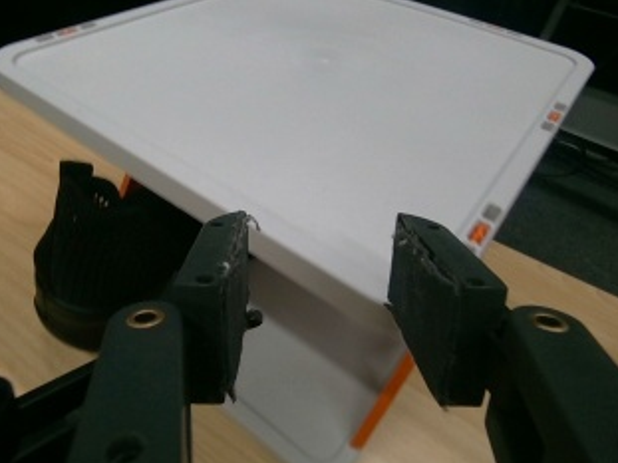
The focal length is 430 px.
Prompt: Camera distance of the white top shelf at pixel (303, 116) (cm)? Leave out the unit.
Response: 19.4

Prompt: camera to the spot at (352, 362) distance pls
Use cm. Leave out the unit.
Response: 29.0

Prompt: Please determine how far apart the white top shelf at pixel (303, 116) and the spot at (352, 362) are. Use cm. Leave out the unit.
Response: 17.2

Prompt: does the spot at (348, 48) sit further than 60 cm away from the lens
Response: No.

